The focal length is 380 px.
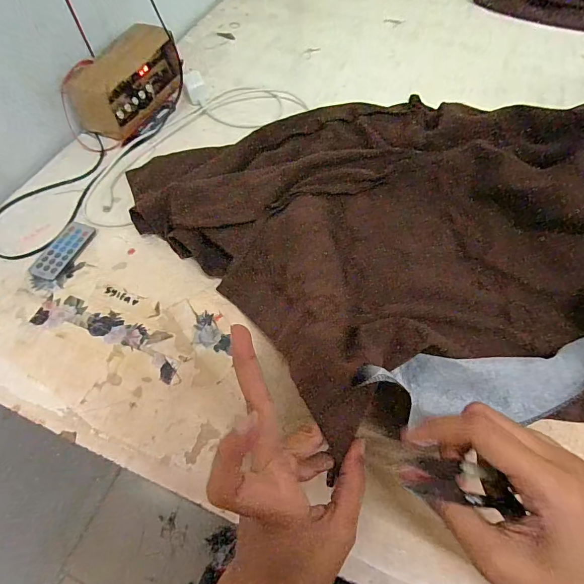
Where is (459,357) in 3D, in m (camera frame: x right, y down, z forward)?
(0.157, 0.061, 0.352)

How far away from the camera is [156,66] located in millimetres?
597

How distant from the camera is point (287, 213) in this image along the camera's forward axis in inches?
17.08

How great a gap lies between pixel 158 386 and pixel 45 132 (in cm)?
42.0

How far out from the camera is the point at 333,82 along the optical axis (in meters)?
0.611

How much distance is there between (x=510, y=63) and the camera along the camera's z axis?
0.616 metres

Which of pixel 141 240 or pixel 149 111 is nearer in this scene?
pixel 141 240

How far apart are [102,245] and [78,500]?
787 millimetres

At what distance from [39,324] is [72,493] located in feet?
2.379

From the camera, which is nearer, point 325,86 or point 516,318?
point 516,318

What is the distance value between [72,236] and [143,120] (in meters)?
0.226

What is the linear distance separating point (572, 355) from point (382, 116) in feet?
1.160

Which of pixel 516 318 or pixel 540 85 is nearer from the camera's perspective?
pixel 516 318

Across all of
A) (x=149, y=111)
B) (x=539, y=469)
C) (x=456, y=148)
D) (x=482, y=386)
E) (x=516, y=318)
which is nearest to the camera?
(x=539, y=469)

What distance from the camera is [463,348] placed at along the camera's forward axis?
1.176ft

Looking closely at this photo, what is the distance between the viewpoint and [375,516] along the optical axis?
1.054 feet

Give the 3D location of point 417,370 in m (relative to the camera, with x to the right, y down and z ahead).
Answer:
(0.119, 0.075, 0.359)

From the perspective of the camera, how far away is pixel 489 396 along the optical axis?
34.4 cm

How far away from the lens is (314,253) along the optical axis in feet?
1.388

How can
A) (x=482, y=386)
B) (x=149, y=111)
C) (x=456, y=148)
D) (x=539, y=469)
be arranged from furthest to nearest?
(x=149, y=111) → (x=456, y=148) → (x=482, y=386) → (x=539, y=469)

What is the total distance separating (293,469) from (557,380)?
0.266 m

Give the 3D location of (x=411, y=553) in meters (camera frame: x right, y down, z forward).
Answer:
(0.097, 0.211, 0.305)

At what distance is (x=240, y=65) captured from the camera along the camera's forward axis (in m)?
0.651
